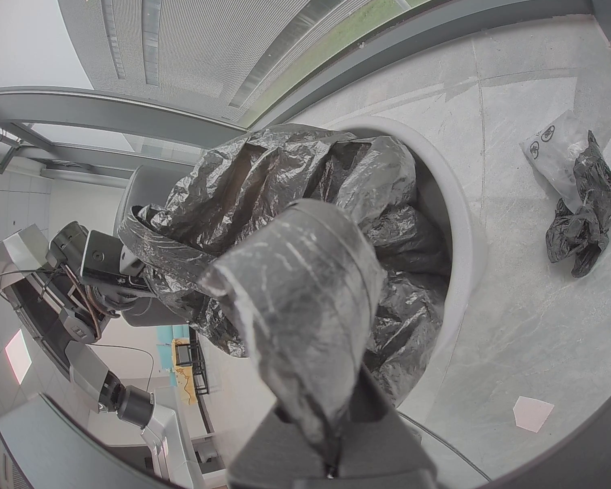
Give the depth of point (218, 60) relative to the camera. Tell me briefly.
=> 525 millimetres from the camera.
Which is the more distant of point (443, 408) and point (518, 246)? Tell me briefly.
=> Probably point (443, 408).
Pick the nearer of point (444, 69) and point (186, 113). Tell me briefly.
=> Looks like point (444, 69).
